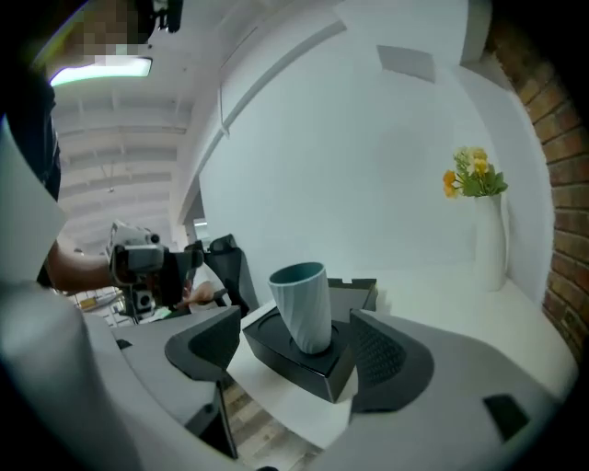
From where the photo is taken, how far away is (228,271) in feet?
4.169

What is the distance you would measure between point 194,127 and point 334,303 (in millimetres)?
2727

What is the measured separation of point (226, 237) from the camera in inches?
50.42

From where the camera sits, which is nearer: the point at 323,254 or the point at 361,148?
the point at 361,148

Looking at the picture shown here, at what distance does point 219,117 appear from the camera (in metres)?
1.004

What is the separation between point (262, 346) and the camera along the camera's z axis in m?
0.198

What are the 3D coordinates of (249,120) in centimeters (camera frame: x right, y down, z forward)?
(-34.0, -88.4, 84.9)

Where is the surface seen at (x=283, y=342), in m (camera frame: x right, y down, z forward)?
(-0.018, 0.174, 0.196)

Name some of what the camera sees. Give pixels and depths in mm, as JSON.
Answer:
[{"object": "box", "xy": [297, 360], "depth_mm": 156}, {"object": "cup", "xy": [303, 303], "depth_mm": 145}]

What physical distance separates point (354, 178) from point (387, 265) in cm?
39.8

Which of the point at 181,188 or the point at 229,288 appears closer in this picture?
the point at 229,288

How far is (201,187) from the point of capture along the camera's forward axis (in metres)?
1.695

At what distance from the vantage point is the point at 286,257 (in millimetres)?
894

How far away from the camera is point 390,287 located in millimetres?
416

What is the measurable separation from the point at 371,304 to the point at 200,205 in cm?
365.4

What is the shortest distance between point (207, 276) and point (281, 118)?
1.078 m

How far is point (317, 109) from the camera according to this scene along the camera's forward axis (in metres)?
0.550

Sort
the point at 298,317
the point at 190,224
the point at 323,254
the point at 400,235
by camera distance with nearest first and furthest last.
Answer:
1. the point at 298,317
2. the point at 400,235
3. the point at 323,254
4. the point at 190,224
